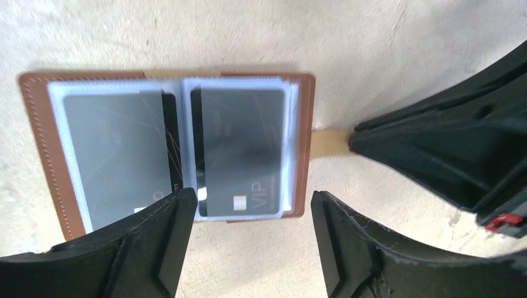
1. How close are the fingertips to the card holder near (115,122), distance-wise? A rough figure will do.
0.09 m.
